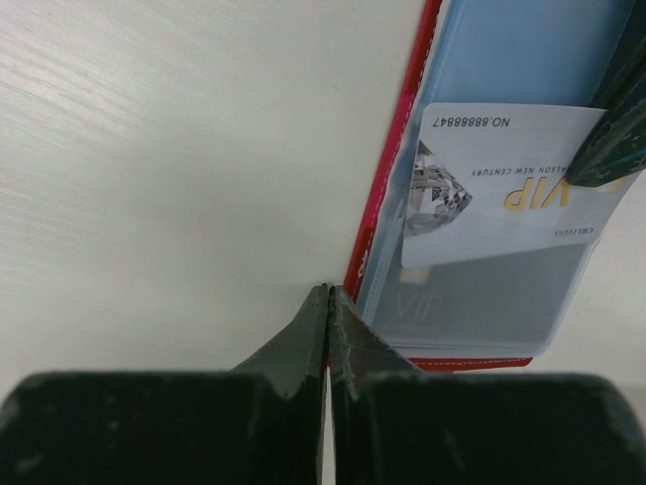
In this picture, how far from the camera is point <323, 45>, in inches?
roughly 4.7 inches
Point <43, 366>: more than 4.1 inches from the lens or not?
yes
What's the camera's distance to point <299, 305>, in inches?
roughly 6.0 inches
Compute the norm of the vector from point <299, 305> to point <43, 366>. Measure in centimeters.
roughly 8.0 centimeters
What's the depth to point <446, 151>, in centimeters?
roughly 13.2 centimeters
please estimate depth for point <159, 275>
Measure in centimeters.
roughly 13.2 centimeters
